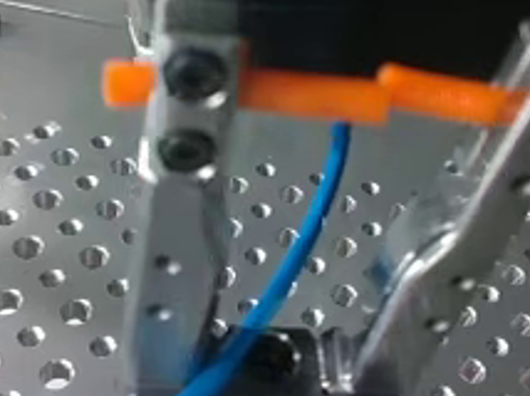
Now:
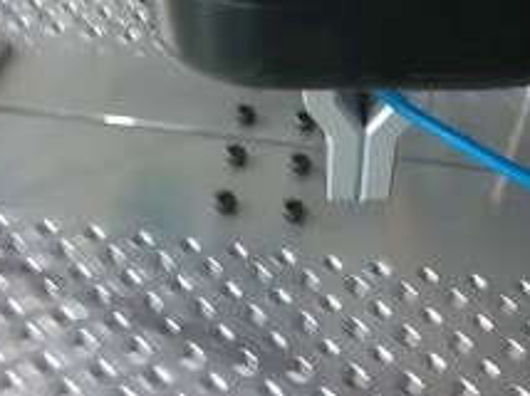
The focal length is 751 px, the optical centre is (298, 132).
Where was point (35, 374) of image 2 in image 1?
out of view
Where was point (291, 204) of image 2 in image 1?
out of view
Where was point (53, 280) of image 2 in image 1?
out of view
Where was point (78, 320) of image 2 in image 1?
out of view
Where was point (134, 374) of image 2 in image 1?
out of view
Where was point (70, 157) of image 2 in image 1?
out of view
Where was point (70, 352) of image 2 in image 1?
out of view
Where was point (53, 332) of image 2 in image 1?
out of view
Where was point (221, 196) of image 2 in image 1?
out of view
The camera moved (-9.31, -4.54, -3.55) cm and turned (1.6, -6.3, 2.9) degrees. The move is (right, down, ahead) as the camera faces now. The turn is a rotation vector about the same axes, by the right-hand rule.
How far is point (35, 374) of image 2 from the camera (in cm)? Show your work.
Match in image 1: out of view, so can't triangulate
Depth ≈ 26.7 cm
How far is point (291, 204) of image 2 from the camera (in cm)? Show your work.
Match in image 1: out of view, so can't triangulate
Depth ≈ 33.1 cm
